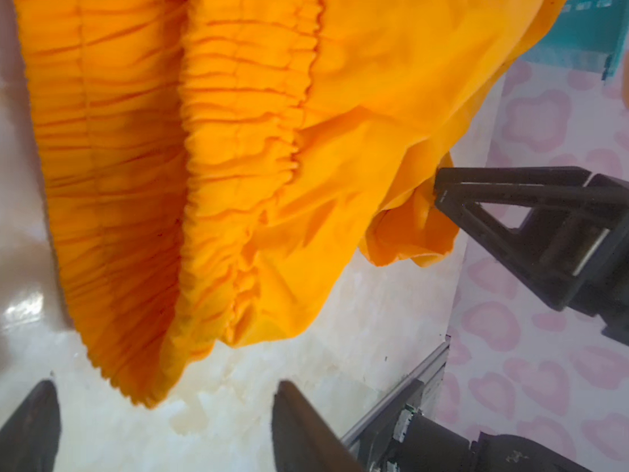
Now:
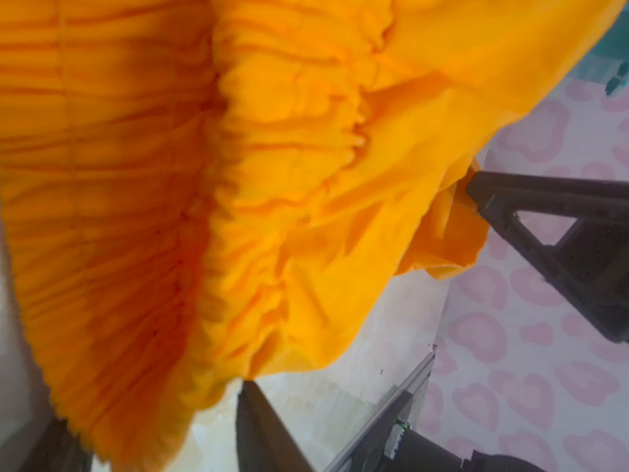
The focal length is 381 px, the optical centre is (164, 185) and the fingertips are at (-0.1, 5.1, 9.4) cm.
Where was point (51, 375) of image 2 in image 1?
[87, 339]
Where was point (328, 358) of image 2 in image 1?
[299, 328]
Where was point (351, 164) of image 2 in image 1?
[291, 180]
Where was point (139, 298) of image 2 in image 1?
[148, 285]
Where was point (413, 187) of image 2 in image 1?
[360, 191]
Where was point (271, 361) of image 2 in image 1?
[250, 329]
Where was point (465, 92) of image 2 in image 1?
[380, 121]
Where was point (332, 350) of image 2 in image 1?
[301, 322]
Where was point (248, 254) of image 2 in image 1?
[211, 246]
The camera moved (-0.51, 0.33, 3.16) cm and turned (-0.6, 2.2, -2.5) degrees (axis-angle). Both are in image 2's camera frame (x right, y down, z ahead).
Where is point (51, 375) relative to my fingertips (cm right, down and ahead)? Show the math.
Same point in image 1: (87, 339)
Lens distortion: small
Corrected for the turn = (87, 339) rotated by (0.6, -2.2, 2.5) degrees = (65, 332)
Shift in y = 332 - 375 = -43 px
Pixels from centre = 332 - 185 = 147 px
Depth = (focal length × move down - pixels from centre × move ahead) / shift = (381 × 0.33 - 147 × 3.16) / (-43) = (125.73 - 464.52) / (-43) = -338.79 / (-43) = 7.9 cm
Right of the camera ≈ -2.3 cm
Down from the camera ≈ 3.7 cm
From the fingertips = (right, down, depth) - fingertips = (-2.3, 3.7, 7.9) - (-0.1, 5.1, 9.4) = (-2.2, -1.4, -1.5) cm
Would closing now pinch that exact spot? no
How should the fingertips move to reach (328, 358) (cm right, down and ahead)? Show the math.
Same point in image 1: (299, 328)
Lens distortion: small
Corrected for the turn = (299, 328) rotated by (0.6, -2.2, 2.5) degrees = (276, 327)
Shift in x = 276 - 328 = -52 px
Pixels from centre = 276 - 164 = 112 px
Depth = (focal length × move right - pixels from centre × move ahead) / shift = (381 × (-0.51) - 112 × 3.16) / (-52) = (-194.31 - 353.92) / (-52) = -548.23 / (-52) = 10.5 cm
Right of the camera ≈ 4.5 cm
Down from the camera ≈ 4.5 cm
From the fingertips = (right, down, depth) - fingertips = (4.5, 4.5, 10.5) - (-0.1, 5.1, 9.4) = (4.6, -0.6, 1.1) cm
Would closing now pinch that exact spot? maybe
